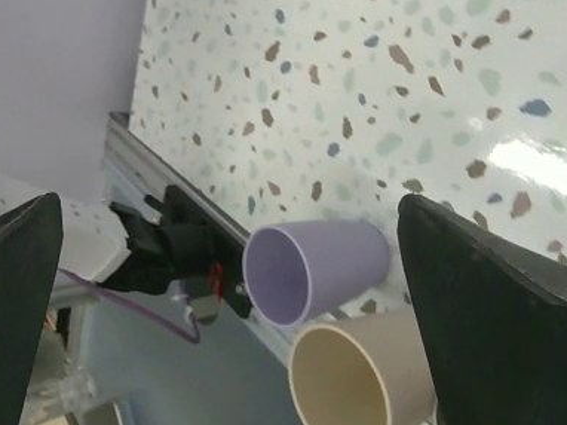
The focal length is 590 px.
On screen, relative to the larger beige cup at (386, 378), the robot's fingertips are higher.
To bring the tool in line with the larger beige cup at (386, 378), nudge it right.
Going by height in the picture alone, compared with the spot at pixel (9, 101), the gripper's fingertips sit lower.
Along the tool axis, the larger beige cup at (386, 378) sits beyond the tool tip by 3cm.
